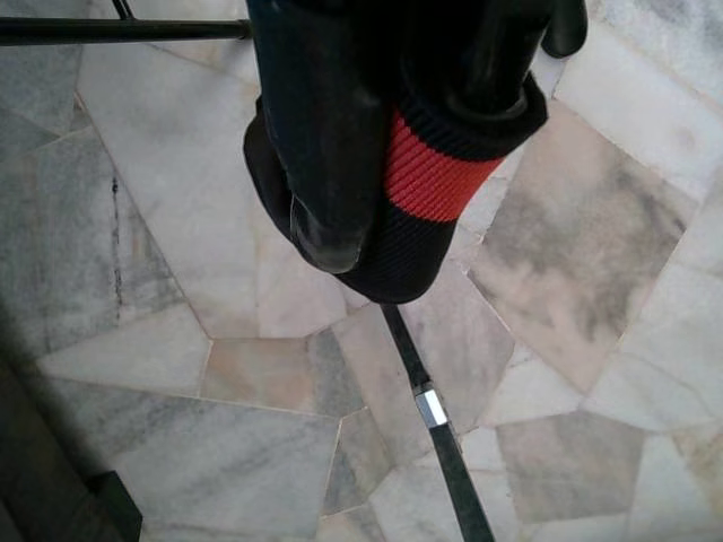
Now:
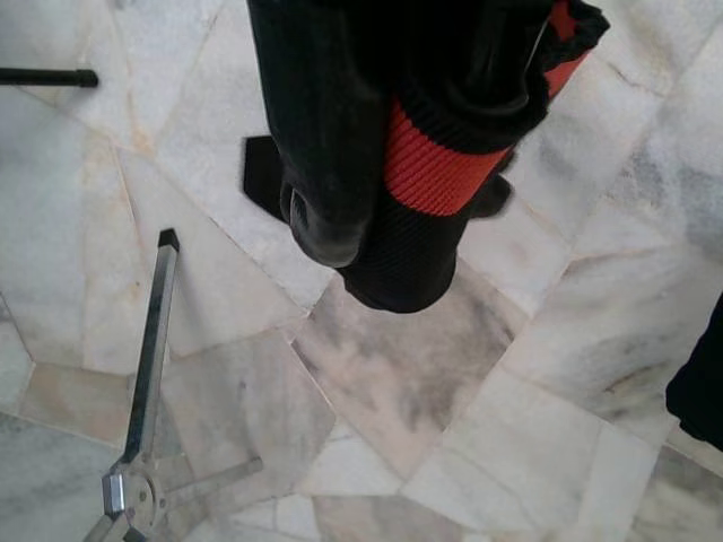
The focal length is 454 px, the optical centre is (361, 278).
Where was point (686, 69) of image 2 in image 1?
out of view
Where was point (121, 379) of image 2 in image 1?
[299, 342]
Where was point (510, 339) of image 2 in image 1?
[681, 230]
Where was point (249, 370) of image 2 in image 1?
[426, 309]
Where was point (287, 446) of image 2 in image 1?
[469, 380]
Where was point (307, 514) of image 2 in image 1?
[492, 446]
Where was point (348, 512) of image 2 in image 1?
[532, 436]
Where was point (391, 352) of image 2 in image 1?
[565, 265]
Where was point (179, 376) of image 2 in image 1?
[357, 328]
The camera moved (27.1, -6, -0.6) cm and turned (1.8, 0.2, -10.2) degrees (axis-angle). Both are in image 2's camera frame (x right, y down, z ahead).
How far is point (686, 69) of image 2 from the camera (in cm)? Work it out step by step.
Match in image 1: out of view, so can't triangulate
Depth ≈ 61.1 cm
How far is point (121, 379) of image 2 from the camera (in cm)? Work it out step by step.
Match in image 1: (299, 342)
Lens distortion: small
With the camera's turn undone = (299, 342) rotated by (-1.8, -0.2, 10.2) degrees = (285, 344)
Shift in x = 285 − 121 = 164 px
Pixels from centre = 285 − 361 = -76 px
Depth = (focal length × move right − pixels from centre × move ahead) ÷ shift = (454 × 27.1 − (-76) × (-0.6)) ÷ 164 = (12303.4 − 45.6) ÷ 164 = 12257.8 ÷ 164 = 74.7 cm
